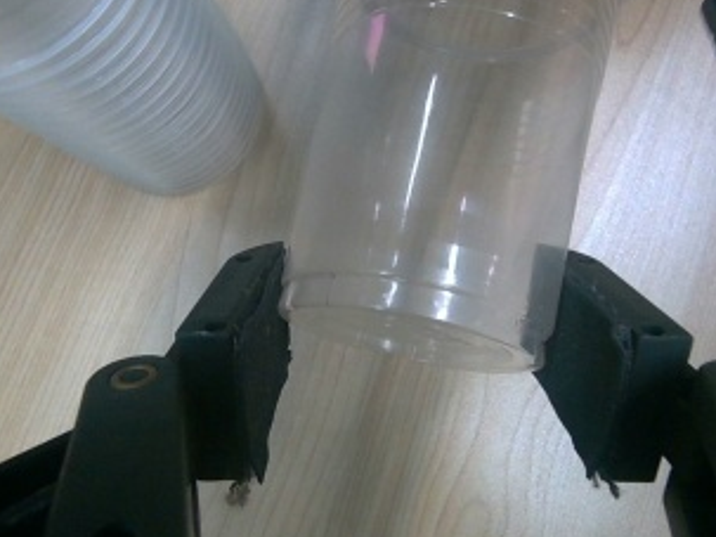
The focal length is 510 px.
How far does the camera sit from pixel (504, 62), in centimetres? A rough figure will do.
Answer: Approximately 8 centimetres.
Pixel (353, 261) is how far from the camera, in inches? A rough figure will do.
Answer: I'd estimate 3 inches.
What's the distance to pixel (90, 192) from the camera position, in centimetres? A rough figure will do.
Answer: Around 20 centimetres.
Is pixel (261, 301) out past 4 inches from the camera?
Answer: no
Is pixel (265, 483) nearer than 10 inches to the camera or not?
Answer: yes
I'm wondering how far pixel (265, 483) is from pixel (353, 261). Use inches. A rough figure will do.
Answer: I'd say 5 inches.
